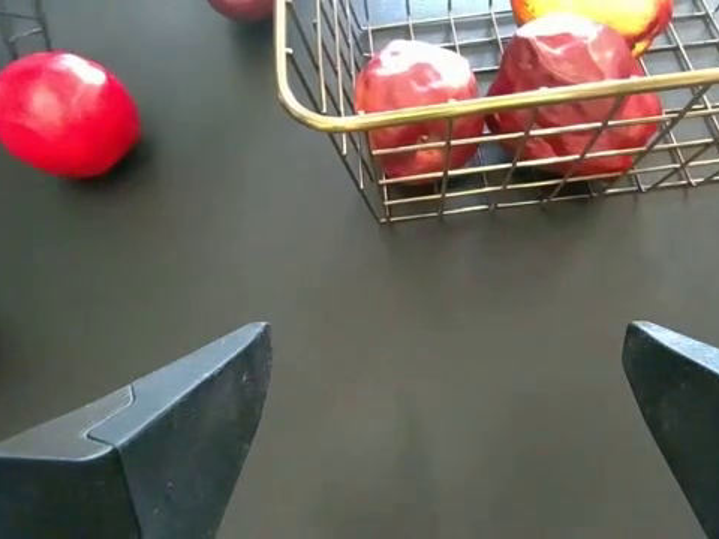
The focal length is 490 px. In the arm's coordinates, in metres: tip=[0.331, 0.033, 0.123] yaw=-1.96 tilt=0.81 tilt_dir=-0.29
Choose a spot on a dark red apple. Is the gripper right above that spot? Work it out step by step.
Dark red apple: pixel (418, 75)
Where the gripper would land: (467, 431)
Gap right in the picture ≈ -0.017 m
Gap up in the picture ≈ 0.155 m
Picture right, in the arm's axes = (cos(yaw), sin(yaw)) = (cos(-1.96), sin(-1.96)) = (-0.379, -0.925)
Picture up, in the arm's axes = (-sin(yaw), cos(yaw)) = (0.925, -0.379)
Move = gap right · picture right + gap up · picture up = -0.017 · (-0.379, -0.925) + 0.155 · (0.925, -0.379) = (0.150, -0.043) m
Target = tip + move = (0.331, 0.033) + (0.150, -0.043) = (0.481, -0.010) m
Distance to move = √(0.150² + (-0.043)²) = 0.156 m
Lined up (within 0.02 m)? 0.156 ≥ 0.02, so no
